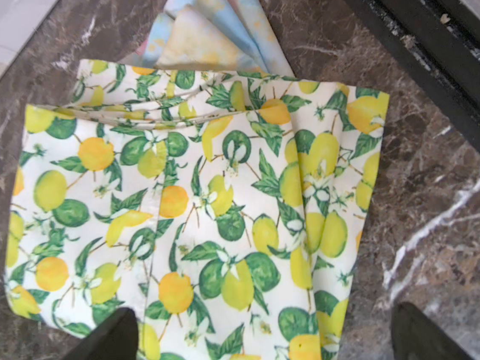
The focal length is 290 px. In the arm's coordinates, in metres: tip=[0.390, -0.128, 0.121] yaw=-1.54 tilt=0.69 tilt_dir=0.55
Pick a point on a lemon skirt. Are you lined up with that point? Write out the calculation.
Lemon skirt: at (193, 214)
Going straight down, the gripper lands at: (312, 267)
Offset right in the image ~ -0.077 m
Offset up in the image ~ 0.026 m
Image right, in the arm's axes = (cos(yaw), sin(yaw)) = (cos(-1.54), sin(-1.54)) = (0.031, -1.000)
Image up, in the arm's axes = (-sin(yaw), cos(yaw)) = (1.000, 0.031)
Move = offset right * image right + offset up * image up = -0.077 * (0.031, -1.000) + 0.026 * (1.000, 0.031) = (0.024, 0.078) m
Goal = tip + move = (0.390, -0.128) + (0.024, 0.078) = (0.414, -0.050) m
Distance to move = sqrt(0.024**2 + 0.078**2) = 0.082 m
Lined up (within 0.02 m)? 0.082 >= 0.02, so no
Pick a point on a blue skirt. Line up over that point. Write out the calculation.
Blue skirt: at (210, 16)
Going straight down, the gripper lands at: (312, 267)
Offset right in the image ~ -0.072 m
Offset up in the image ~ 0.161 m
Image right, in the arm's axes = (cos(yaw), sin(yaw)) = (cos(-1.54), sin(-1.54)) = (0.031, -1.000)
Image up, in the arm's axes = (-sin(yaw), cos(yaw)) = (1.000, 0.031)
Move = offset right * image right + offset up * image up = -0.072 * (0.031, -1.000) + 0.161 * (1.000, 0.031) = (0.159, 0.077) m
Goal = tip + move = (0.390, -0.128) + (0.159, 0.077) = (0.549, -0.051) m
Distance to move = sqrt(0.159**2 + 0.077**2) = 0.177 m
Lined up before moving (within 0.02 m)? 0.177 >= 0.02, so no
